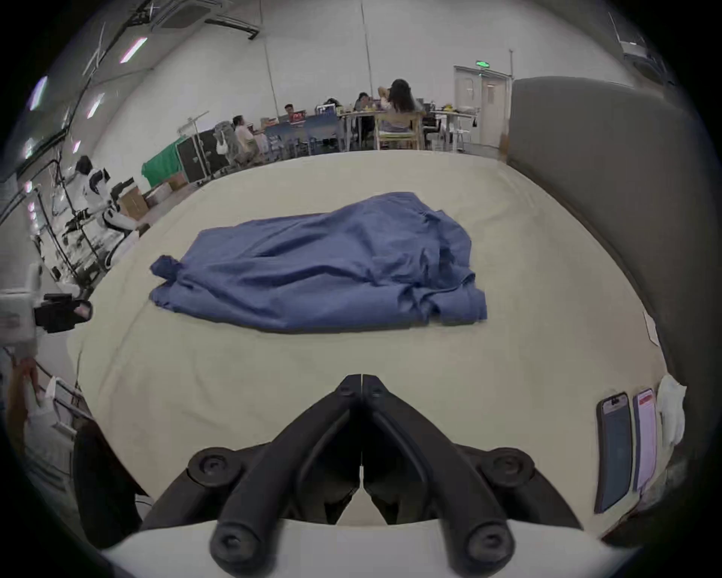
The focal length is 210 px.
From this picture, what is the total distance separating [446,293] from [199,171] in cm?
581.4

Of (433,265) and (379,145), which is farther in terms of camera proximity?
(379,145)

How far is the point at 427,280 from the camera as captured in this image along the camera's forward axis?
28.1 cm

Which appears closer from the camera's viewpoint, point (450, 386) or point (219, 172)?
point (450, 386)

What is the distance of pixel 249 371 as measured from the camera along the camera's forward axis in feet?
0.754

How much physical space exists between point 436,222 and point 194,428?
49.3 cm

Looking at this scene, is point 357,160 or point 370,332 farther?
point 357,160

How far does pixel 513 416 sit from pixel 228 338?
37.3cm

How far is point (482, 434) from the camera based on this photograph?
15.8 centimetres

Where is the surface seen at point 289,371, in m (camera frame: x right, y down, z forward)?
(-0.083, 0.096, 0.229)

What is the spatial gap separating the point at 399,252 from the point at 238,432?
321 millimetres

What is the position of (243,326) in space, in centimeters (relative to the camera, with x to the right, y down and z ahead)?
(-17.1, 5.4, 28.0)

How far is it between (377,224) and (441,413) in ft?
1.039

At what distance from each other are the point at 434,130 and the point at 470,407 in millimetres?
4563

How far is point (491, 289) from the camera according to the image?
0.935ft

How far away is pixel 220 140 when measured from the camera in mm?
2528

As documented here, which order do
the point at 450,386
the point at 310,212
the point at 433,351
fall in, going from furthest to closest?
the point at 310,212
the point at 433,351
the point at 450,386

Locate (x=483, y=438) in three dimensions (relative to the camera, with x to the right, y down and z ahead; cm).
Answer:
(12.1, 14.7, 15.5)

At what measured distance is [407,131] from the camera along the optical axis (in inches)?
89.13

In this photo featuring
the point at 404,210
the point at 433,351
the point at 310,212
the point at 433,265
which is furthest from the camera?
the point at 310,212

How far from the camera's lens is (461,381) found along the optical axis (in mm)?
202

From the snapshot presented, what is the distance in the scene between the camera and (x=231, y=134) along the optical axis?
98.96 inches

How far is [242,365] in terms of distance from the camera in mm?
236
